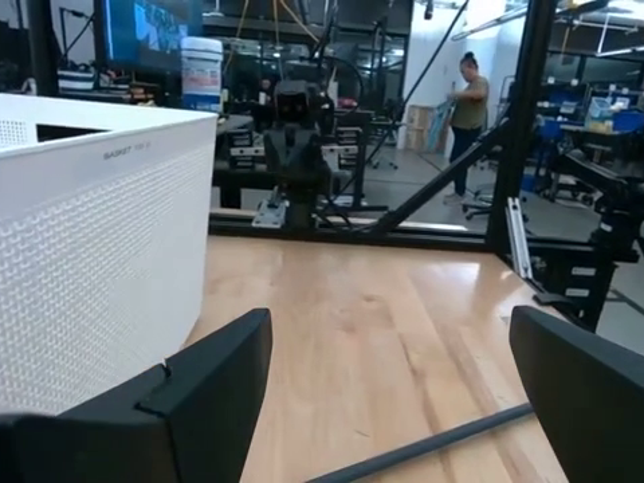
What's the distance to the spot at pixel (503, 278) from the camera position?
67.4 centimeters

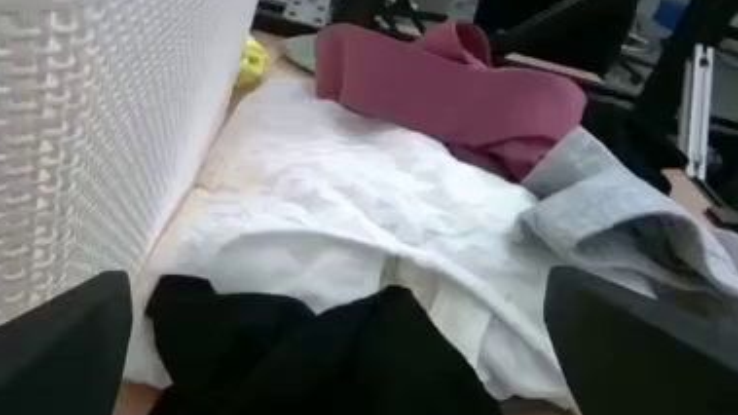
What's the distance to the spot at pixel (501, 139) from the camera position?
43.9 centimeters

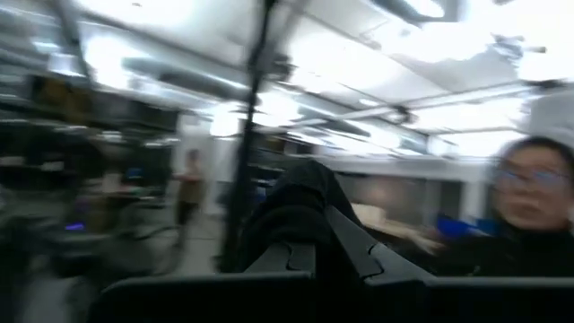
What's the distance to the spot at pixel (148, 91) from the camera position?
439.9 centimeters

